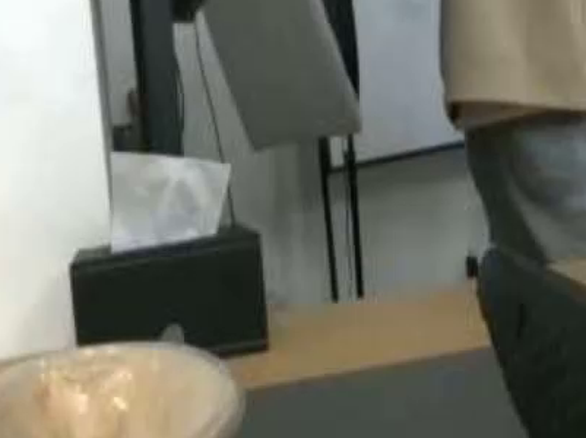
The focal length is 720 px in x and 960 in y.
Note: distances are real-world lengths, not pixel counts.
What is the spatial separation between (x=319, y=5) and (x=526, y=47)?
74.4 cm

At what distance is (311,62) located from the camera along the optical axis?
2017 millimetres

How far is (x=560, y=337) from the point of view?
112 millimetres

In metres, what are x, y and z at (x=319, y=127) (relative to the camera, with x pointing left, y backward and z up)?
(-0.064, -2.103, 0.196)

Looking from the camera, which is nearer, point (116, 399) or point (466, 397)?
point (116, 399)

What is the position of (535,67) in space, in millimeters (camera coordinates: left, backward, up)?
(-399, -1314, 190)

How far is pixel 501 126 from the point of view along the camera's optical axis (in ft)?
4.58

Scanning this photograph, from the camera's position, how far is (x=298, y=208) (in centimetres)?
309.8

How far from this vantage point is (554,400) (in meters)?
0.11

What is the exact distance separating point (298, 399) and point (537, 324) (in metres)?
0.49

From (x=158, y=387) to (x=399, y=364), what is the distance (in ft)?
0.88

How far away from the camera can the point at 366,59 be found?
293.6 centimetres

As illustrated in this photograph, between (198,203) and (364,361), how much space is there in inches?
8.54

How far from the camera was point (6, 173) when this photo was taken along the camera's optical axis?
84.1 cm

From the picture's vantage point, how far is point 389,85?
2.96 meters

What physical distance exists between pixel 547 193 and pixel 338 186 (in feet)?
5.57

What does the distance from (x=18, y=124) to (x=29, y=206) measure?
0.08 m

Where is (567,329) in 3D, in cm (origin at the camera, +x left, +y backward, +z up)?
(-3.8, -11.1, -1.2)

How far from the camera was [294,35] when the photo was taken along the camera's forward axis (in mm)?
2025
